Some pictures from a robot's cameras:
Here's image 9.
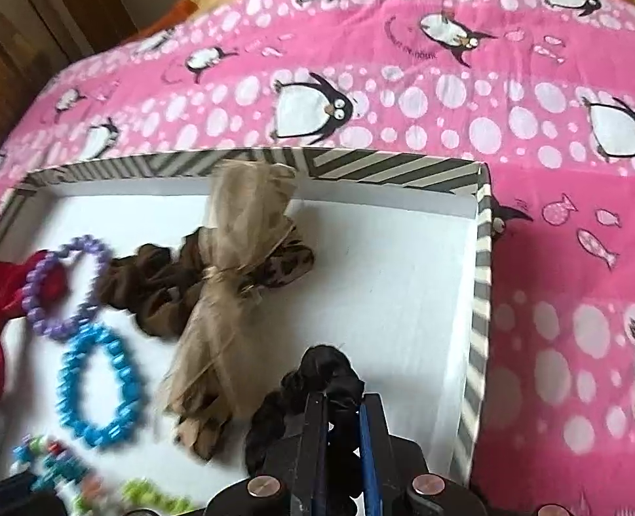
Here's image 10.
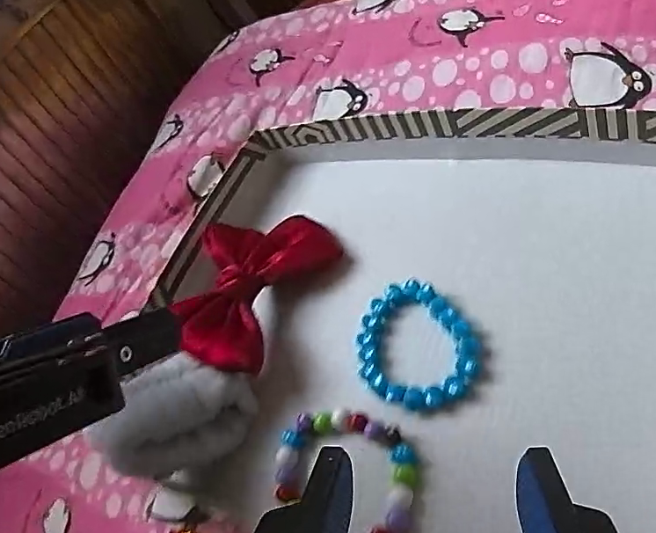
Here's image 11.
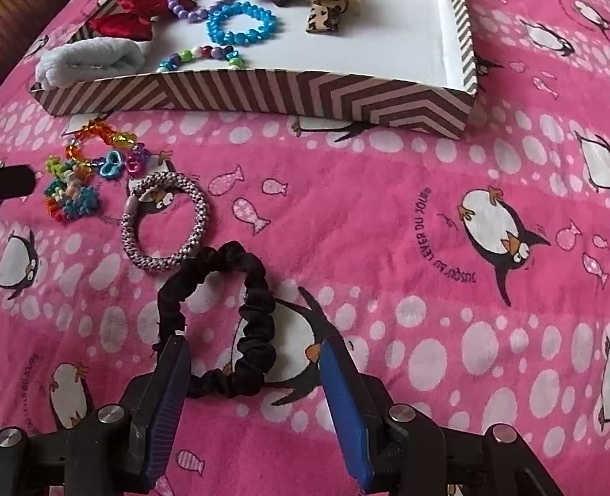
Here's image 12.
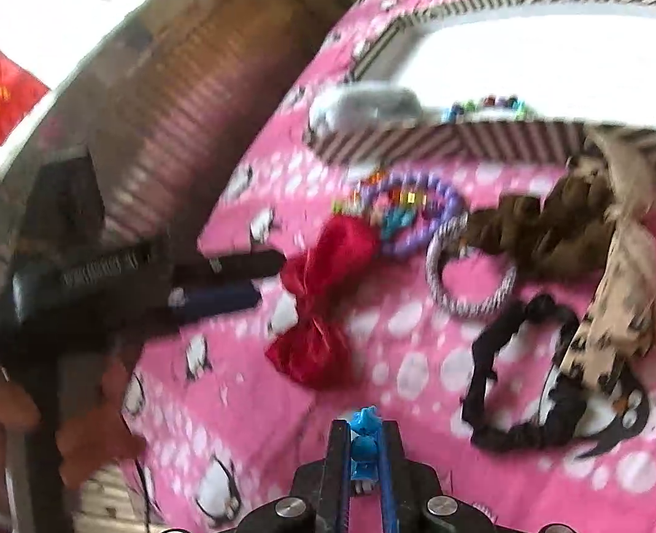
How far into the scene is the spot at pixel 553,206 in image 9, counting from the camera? 17.3cm
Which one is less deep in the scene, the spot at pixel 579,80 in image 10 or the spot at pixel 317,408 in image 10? The spot at pixel 317,408 in image 10
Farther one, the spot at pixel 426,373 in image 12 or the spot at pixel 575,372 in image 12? The spot at pixel 426,373 in image 12
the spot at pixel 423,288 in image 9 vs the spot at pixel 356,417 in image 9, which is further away The spot at pixel 423,288 in image 9
